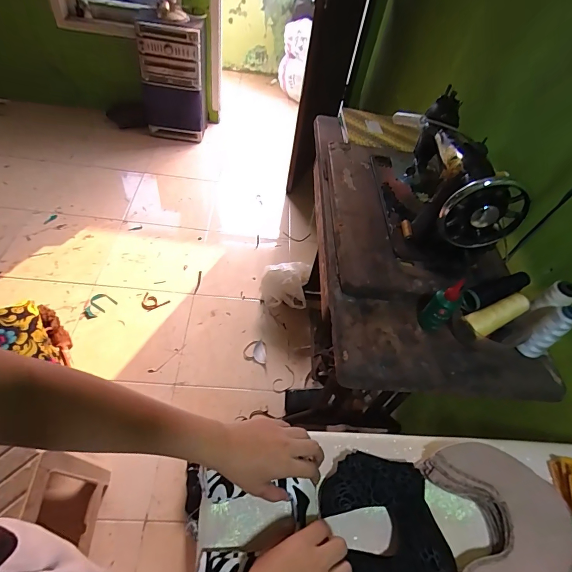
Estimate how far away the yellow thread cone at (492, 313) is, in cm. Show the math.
Edges: (471, 327), (529, 302)
Real size ≈ 10.8 cm
Size in pixels = √((529 − 471)² + (327 − 302)²) = 63 px
Focal length ≈ 360 px
Distance from the camera = focal length × real size / size in pixels = 360 × 10.8 / 63 = 61.7 cm
